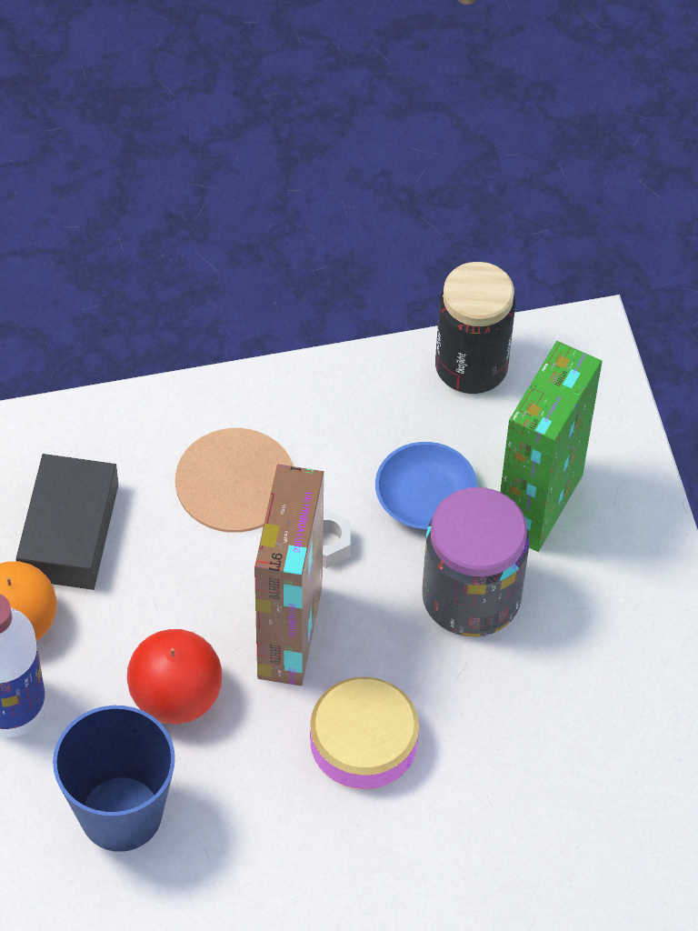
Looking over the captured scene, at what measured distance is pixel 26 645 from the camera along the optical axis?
2044mm

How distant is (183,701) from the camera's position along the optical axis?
6.861 feet

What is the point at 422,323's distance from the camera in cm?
336.6

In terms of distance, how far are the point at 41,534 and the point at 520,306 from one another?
130.5 centimetres

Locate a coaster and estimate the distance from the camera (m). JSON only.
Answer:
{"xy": [229, 478], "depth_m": 2.257}

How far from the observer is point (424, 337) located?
2340 millimetres

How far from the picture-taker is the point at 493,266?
223.9cm

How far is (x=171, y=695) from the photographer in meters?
2.088

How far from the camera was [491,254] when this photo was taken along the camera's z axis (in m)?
3.425

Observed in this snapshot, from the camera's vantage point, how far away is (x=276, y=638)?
2098 mm

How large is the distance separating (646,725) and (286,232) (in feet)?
4.665

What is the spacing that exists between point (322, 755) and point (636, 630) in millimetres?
287

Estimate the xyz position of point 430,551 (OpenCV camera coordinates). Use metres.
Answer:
(0.064, 0.068, 2.120)

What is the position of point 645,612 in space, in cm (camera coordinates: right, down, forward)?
(24.2, 12.0, 220.0)

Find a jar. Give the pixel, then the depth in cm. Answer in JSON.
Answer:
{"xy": [474, 327], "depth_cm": 222.6}

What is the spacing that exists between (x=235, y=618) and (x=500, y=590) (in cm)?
22.3

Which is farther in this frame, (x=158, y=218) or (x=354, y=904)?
(x=158, y=218)

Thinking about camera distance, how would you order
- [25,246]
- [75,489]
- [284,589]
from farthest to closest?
[25,246] → [75,489] → [284,589]

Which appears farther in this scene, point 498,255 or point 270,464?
point 498,255
